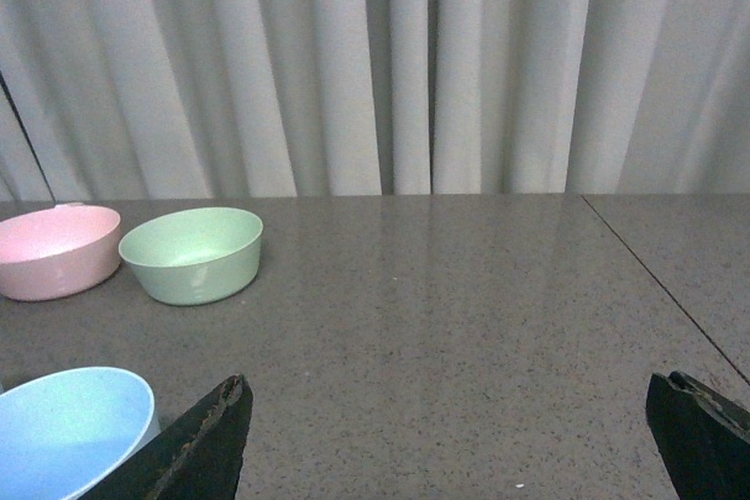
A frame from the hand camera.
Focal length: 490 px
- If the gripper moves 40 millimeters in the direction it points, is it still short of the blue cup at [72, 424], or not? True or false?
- true
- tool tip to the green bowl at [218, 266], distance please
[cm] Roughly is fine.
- Roughly 32 centimeters.
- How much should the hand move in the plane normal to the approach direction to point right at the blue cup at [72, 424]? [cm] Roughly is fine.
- The sideways and vertical offset from the gripper's axis to the blue cup at [72, 424] is 16 centimeters to the left and 10 centimeters down.
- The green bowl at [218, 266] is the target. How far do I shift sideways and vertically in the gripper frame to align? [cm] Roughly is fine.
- It's 15 centimeters to the left and 12 centimeters down.
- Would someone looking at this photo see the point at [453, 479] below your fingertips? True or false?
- True.
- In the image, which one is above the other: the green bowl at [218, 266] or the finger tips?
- The green bowl at [218, 266] appears above the finger tips in the image.
